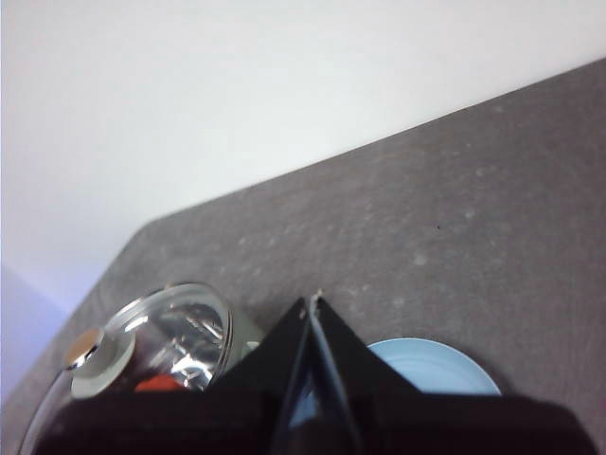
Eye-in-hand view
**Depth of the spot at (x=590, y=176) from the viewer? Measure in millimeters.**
Maybe 480 millimeters.

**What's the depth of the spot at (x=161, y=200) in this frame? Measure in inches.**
Roughly 41.4 inches from the viewpoint.

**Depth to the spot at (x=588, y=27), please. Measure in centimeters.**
Roughly 61.3 centimeters from the viewpoint.

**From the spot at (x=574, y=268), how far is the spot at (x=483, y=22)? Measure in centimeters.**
Somewhere around 41.6 centimeters.

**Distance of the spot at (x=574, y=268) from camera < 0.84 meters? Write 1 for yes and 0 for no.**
1

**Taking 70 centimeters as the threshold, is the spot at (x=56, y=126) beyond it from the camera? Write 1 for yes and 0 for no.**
1

